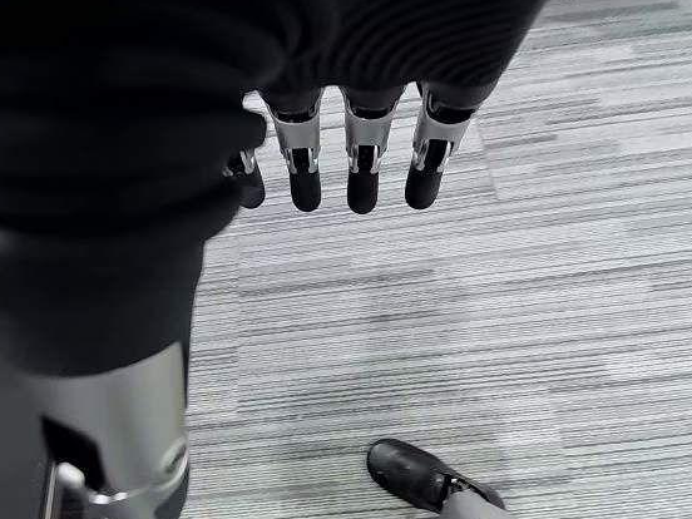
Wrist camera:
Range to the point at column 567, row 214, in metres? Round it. 0.67 metres.
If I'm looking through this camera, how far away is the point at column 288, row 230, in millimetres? 687 millimetres.
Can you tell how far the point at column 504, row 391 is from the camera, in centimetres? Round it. 56 centimetres.
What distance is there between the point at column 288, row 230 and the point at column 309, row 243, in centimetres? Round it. 5 centimetres.
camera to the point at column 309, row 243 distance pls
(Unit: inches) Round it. 27 inches.
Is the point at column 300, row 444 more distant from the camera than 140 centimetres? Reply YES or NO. NO.
